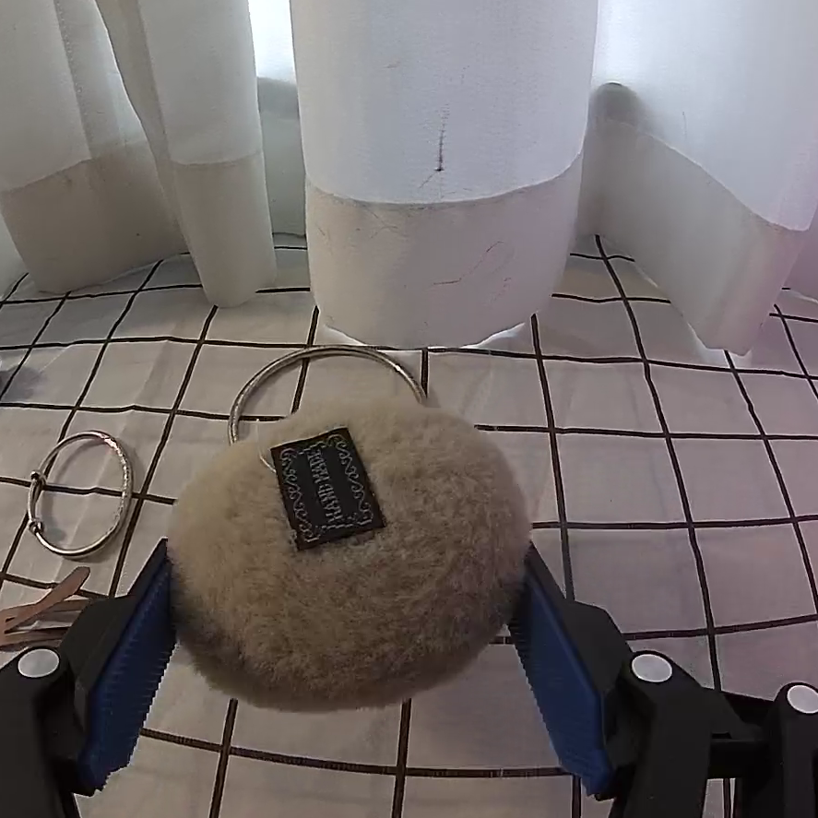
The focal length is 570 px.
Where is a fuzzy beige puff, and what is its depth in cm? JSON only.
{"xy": [342, 575], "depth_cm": 9.6}
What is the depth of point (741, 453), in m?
0.18
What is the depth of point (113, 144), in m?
0.23
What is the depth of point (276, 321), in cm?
24.4
